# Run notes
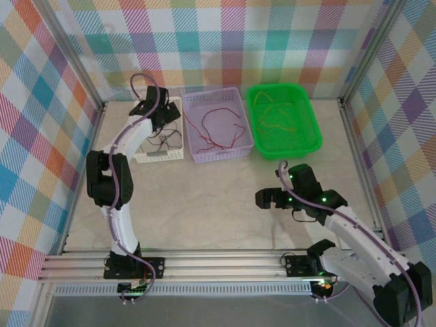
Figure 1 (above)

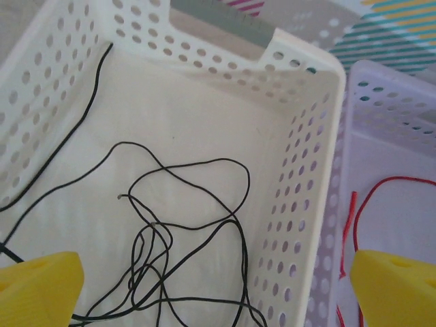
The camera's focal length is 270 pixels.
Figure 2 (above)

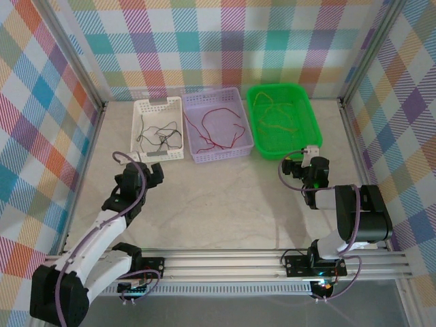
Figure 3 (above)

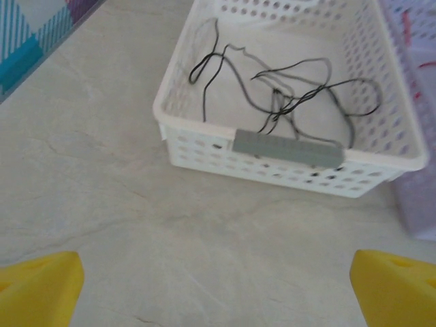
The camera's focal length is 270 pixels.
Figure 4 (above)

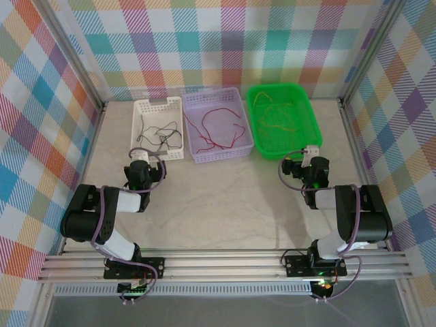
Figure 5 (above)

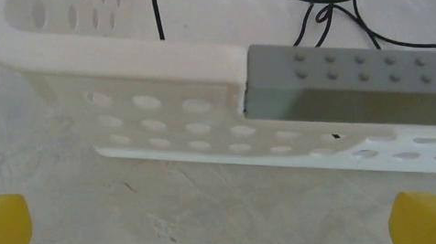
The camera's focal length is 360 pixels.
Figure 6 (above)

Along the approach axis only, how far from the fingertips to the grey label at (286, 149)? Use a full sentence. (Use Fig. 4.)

For the fingertips to be even with the grey label at (286, 149), the arm must advance 4.2 inches.

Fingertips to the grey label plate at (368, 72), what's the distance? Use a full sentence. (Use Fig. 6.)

The distance from the fingertips to the grey label plate at (368, 72) is 2.1 inches.

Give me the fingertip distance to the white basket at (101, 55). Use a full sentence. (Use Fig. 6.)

The distance from the fingertips to the white basket at (101, 55) is 1.9 inches.

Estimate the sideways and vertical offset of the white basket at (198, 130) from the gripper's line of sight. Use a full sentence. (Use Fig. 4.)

The alignment correction needed for the white basket at (198, 130) in the gripper's frame is 0.5 inches left and 0.4 inches up.

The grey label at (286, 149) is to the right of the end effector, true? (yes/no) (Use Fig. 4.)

yes

